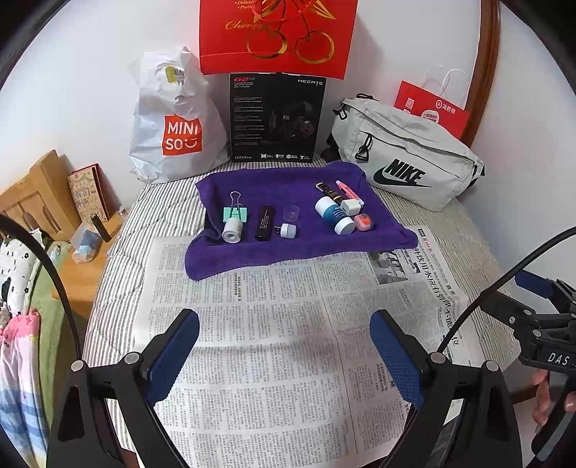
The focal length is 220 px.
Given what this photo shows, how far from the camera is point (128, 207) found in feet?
2.176

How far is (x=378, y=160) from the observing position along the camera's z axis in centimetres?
44.2

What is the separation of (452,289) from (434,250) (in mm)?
91

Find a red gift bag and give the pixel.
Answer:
(277,36)

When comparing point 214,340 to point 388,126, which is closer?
point 214,340

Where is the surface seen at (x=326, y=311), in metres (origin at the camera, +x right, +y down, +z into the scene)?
(0.057, 0.084, 0.289)

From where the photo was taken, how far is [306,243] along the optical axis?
32.4 cm

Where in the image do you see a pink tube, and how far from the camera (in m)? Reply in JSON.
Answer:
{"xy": [347, 189], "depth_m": 0.454}

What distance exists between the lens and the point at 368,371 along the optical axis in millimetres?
232

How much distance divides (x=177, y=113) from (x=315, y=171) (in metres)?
0.314

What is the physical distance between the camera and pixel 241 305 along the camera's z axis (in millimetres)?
287

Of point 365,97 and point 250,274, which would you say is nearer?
point 250,274

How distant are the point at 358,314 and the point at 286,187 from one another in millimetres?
295

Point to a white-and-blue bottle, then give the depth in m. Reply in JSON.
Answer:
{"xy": [335, 216], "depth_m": 0.363}

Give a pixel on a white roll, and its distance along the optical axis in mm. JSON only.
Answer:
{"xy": [231, 229], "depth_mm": 333}

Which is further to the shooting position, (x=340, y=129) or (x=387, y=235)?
(x=340, y=129)

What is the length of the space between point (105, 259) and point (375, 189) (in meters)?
0.784

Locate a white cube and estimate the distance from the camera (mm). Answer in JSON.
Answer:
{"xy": [350, 207], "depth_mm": 394}

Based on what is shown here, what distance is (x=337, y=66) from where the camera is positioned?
34.2 centimetres

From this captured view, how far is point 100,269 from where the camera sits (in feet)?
1.576

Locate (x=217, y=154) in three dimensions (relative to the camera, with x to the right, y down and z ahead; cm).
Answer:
(-16.0, -22.7, 47.7)

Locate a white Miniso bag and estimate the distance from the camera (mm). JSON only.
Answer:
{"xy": [173, 122], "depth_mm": 348}

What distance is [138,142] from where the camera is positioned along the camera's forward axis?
0.368 m
